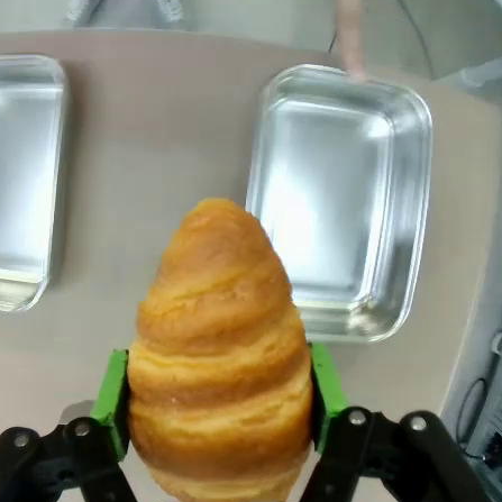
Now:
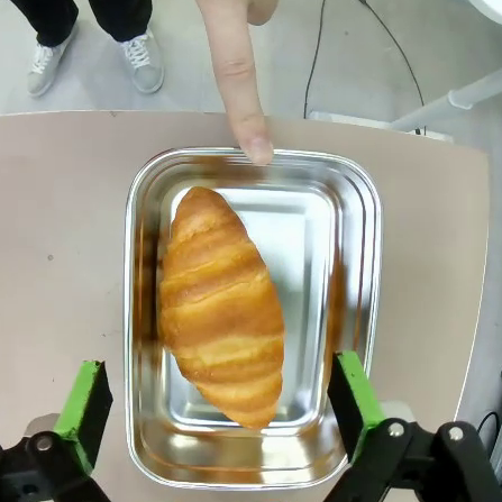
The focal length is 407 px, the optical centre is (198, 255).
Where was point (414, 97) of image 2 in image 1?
[427, 73]
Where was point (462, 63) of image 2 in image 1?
[473, 47]
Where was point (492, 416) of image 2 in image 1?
[480, 382]
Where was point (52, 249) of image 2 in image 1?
[169, 142]
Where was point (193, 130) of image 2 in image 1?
[291, 61]
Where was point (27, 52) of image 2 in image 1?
[60, 0]
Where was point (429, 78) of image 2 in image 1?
[442, 57]
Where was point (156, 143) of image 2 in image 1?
[263, 66]
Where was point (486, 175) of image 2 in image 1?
[499, 125]
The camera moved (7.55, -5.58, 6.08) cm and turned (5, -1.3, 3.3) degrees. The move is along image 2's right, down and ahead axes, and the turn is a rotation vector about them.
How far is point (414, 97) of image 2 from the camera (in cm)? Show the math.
Match in image 1: (427, 73)
Lens distortion: too large to triangulate
Depth ≈ 103.9 cm
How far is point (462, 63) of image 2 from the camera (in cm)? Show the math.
Match in image 1: (473, 47)
Lens distortion: too large to triangulate
Depth ≈ 101.7 cm
